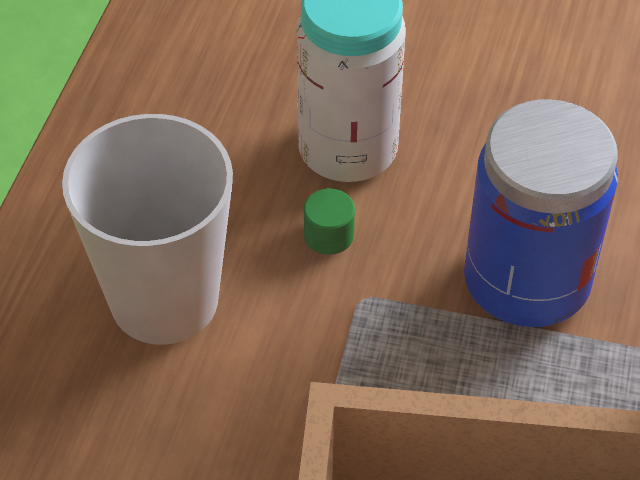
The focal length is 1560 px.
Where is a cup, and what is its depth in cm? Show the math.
Pixel: (149, 202)
Edges: (121, 118), (207, 324)
Size in pixels = sqrt((207 - 121)^2 + (324 - 118)^2) = 223 px
Real size: about 12.7 cm
Depth = focal length * real size / size in pixels = 1560 * 12.7 / 223 = 88.8 cm
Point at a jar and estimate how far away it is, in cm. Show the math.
Pixel: (540, 212)
Edges: (473, 196), (605, 229)
Size in pixels = sqrt((605 - 473)^2 + (229 - 196)^2) = 136 px
Real size: about 7.0 cm
Depth = focal length * real size / size in pixels = 1560 * 7.0 / 136 = 80.3 cm
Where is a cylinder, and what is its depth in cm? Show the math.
Pixel: (329, 221)
Edges: (329, 189), (329, 254)
Size in pixels = 254 - 189 = 65 px
Real size: about 3.7 cm
Depth = focal length * real size / size in pixels = 1560 * 3.7 / 65 = 88.8 cm
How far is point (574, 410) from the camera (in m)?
0.695
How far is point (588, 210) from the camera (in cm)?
78.8
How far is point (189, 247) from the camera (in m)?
0.780
